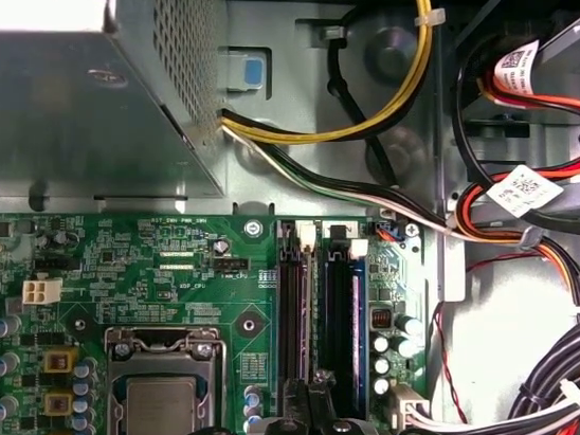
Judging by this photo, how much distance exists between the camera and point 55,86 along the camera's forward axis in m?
0.066

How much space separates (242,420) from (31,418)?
93 mm

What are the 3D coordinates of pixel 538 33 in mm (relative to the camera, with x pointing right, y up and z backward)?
(80, 59, -139)

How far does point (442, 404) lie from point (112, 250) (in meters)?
0.171

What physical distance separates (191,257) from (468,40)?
0.161 metres

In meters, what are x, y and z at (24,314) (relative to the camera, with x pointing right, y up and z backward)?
(-0.118, -0.043, -0.180)

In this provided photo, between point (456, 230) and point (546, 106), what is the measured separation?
0.211ft

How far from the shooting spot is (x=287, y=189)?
0.664 feet

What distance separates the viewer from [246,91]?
208mm

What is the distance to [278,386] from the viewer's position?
181 millimetres

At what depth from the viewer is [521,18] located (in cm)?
15.5

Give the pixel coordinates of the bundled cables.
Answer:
(556, 388)

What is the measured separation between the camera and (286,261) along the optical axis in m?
0.187

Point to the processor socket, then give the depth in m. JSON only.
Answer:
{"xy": [159, 409], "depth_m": 0.175}

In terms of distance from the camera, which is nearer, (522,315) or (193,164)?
(193,164)

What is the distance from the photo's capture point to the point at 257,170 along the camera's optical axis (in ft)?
0.666

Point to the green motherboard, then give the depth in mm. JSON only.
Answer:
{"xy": [155, 261], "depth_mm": 187}

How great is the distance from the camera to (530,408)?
0.483 ft

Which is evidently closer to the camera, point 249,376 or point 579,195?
point 579,195

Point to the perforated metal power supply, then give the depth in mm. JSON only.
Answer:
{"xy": [49, 113], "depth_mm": 79}

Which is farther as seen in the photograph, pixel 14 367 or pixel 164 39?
pixel 14 367
